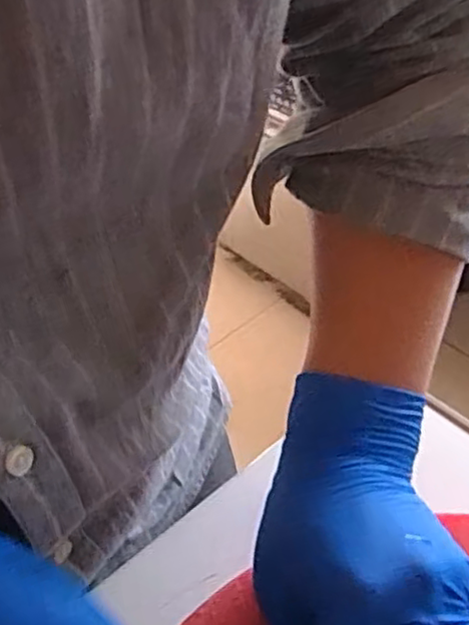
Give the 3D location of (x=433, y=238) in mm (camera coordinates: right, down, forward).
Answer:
(87, -32, 308)

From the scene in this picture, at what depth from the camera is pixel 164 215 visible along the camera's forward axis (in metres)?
0.260

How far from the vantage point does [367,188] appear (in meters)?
0.311

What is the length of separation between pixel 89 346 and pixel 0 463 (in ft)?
0.186

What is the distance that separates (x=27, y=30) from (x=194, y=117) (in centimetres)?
7.2

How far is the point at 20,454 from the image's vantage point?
0.232 metres

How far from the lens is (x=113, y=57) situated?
0.580ft

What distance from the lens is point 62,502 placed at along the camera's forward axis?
0.256 m

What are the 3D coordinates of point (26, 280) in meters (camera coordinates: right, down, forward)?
(-0.074, -0.011, 0.229)

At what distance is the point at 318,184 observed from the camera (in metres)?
0.321

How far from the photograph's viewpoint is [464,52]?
0.936 ft

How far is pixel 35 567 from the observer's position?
222mm

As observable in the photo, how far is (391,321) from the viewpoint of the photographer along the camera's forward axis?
0.319 m

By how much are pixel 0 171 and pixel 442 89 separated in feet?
0.631

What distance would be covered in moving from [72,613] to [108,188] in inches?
5.79

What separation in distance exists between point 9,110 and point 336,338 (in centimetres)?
20.5

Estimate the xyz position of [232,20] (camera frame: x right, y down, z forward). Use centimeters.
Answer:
(-0.1, -8.3, 19.6)

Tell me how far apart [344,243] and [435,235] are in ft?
0.133
